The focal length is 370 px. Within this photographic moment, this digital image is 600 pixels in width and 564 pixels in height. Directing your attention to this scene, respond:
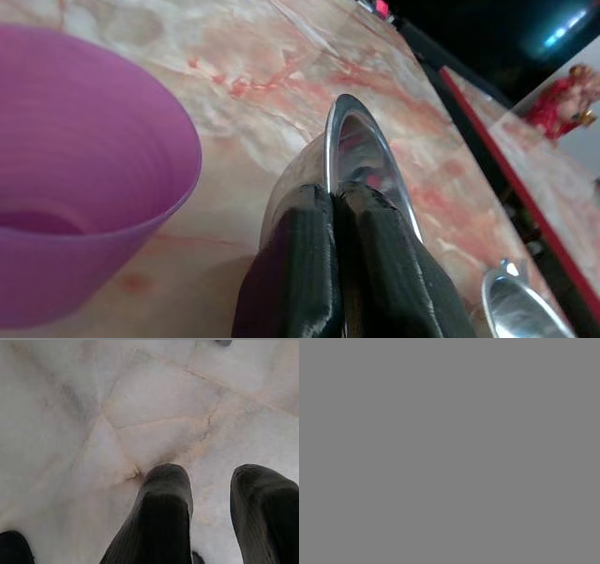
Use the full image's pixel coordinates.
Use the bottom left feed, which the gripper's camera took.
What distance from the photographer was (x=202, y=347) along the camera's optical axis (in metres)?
0.699

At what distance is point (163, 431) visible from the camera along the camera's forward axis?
68.1 centimetres

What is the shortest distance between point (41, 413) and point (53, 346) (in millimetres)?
139

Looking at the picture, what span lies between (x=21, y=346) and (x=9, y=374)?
63 mm

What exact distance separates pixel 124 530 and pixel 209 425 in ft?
2.023

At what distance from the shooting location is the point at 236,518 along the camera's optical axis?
3.72 inches

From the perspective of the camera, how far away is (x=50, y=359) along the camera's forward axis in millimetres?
732

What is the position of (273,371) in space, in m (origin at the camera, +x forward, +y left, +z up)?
(0.677, -0.231, 0.150)

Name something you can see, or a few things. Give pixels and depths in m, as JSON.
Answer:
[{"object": "floor", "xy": [48, 417], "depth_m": 0.712}]

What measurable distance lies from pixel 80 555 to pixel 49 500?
0.117 meters

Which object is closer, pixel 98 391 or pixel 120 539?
pixel 120 539

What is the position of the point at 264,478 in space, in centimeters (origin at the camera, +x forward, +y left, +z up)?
(8.5, -2.7, -0.6)

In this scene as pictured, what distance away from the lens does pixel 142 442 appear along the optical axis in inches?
26.88

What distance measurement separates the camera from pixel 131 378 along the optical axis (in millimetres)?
705

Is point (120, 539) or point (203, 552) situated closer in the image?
point (120, 539)

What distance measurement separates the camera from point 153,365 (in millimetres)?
704

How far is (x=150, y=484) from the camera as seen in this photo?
8.3 centimetres

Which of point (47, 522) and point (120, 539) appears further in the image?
point (47, 522)
